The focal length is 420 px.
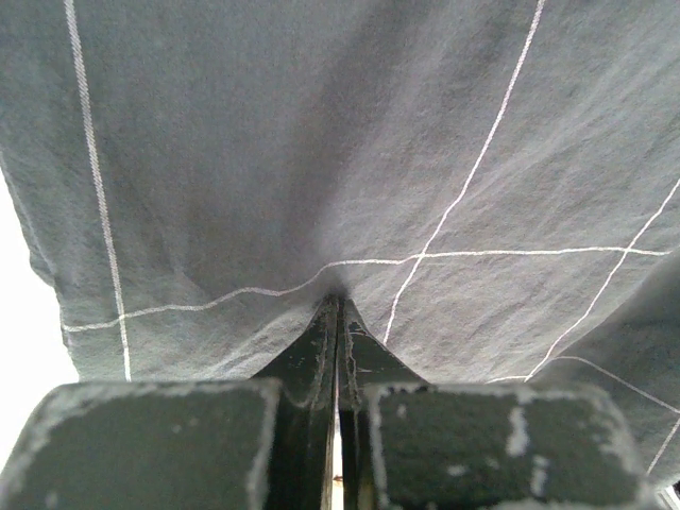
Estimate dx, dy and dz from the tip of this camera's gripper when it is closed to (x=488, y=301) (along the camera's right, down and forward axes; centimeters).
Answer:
(6.1, 0.0, 1.8)

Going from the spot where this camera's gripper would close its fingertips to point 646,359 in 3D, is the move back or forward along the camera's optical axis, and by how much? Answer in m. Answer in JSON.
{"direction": "forward", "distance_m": 0.057}

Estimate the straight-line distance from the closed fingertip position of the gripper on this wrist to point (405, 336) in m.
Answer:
0.04

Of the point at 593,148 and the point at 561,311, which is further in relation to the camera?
the point at 561,311

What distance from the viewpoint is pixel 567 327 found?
187 millimetres

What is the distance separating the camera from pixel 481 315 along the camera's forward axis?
0.17m

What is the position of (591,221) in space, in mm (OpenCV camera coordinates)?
(91, -13, 151)

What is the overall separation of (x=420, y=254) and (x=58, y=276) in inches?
4.17

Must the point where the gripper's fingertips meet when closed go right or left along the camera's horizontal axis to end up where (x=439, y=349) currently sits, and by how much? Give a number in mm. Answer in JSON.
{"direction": "right", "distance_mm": 43}

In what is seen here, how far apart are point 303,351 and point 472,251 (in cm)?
8.1

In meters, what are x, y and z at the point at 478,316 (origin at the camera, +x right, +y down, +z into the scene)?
(0.056, 0.025, 0.171)

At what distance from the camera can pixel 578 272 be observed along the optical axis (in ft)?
0.55

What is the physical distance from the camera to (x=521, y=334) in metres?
0.18

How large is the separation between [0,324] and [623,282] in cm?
23.2

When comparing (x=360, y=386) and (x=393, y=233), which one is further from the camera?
(x=393, y=233)

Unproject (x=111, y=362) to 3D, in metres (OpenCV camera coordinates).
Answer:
(-0.069, 0.032, 0.122)

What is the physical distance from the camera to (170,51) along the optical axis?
3.26 inches

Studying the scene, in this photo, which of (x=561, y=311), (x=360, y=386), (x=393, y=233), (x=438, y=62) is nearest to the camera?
(x=360, y=386)

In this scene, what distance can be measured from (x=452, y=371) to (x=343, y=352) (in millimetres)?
106

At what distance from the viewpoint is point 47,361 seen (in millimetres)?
139

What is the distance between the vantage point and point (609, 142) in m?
0.13

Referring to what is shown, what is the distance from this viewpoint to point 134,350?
0.401 feet

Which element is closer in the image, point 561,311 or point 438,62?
point 438,62

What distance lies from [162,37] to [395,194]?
7.0 centimetres

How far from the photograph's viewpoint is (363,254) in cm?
13.3

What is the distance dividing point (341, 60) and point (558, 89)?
0.204ft

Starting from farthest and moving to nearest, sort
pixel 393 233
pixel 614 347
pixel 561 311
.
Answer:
pixel 614 347, pixel 561 311, pixel 393 233
